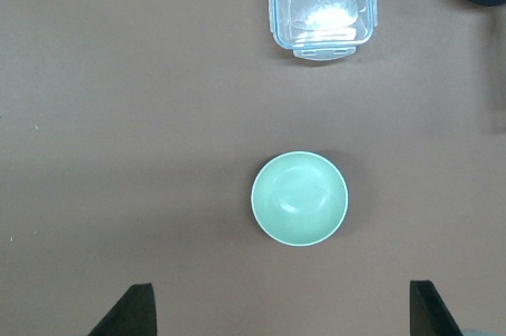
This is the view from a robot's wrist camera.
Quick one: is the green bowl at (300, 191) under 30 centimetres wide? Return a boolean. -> True
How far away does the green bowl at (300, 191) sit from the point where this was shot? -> 64.6 centimetres
